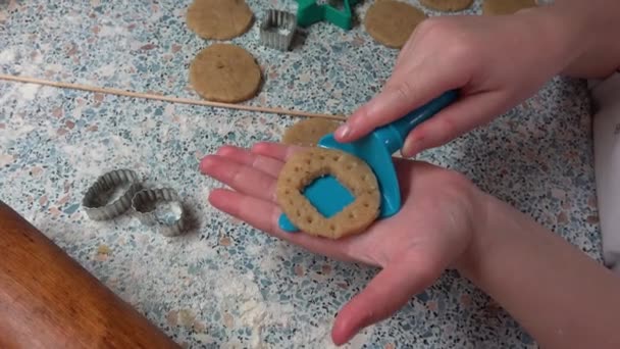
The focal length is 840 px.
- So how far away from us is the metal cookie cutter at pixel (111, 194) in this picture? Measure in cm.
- 56.6 cm
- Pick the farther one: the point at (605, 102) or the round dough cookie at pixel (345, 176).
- The point at (605, 102)
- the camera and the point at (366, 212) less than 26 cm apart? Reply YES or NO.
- NO
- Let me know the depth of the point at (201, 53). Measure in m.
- 0.625 m
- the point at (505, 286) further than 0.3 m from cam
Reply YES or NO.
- YES
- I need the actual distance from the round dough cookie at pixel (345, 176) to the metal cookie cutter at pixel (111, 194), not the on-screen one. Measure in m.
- 0.169 m
